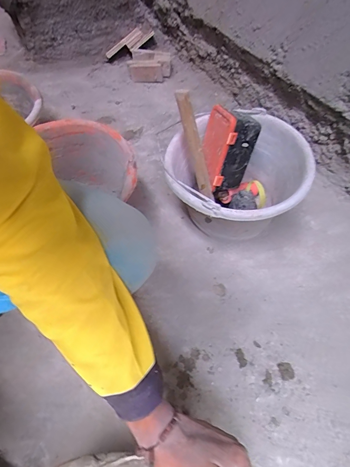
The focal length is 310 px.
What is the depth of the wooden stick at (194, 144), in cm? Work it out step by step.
Opposite edges: (181, 89), (205, 196)
Real span ≈ 17.4 cm
Span in pixels = √((205 - 181)² + (196 - 89)²) = 110 px
Depth = focal length × real span / span in pixels = 310 × 17.4 / 110 = 49.0 cm
